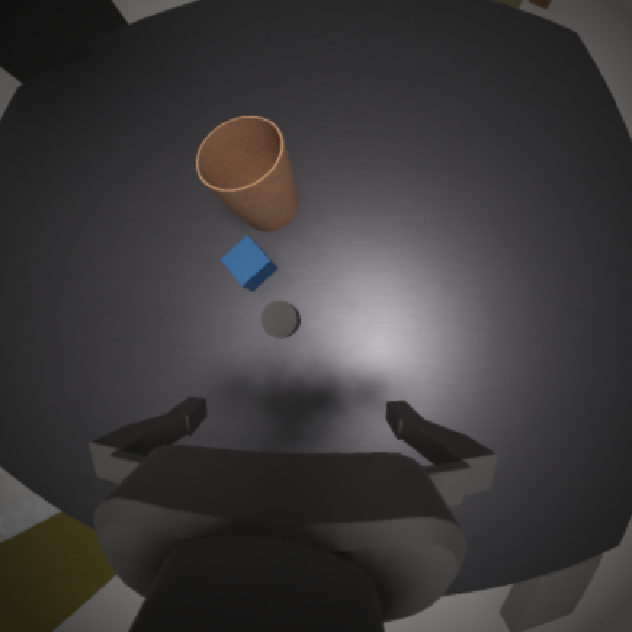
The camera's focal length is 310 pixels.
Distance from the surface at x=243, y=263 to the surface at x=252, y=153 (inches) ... 4.3 inches
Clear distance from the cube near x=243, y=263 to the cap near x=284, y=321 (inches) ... 1.0 inches
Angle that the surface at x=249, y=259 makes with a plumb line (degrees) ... 90°
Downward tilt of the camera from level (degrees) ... 83°
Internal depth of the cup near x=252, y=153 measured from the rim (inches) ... 4.2 inches
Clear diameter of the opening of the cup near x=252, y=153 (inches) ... 2.7 inches
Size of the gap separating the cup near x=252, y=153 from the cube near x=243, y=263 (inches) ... 0.5 inches
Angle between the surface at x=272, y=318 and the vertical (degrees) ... 90°
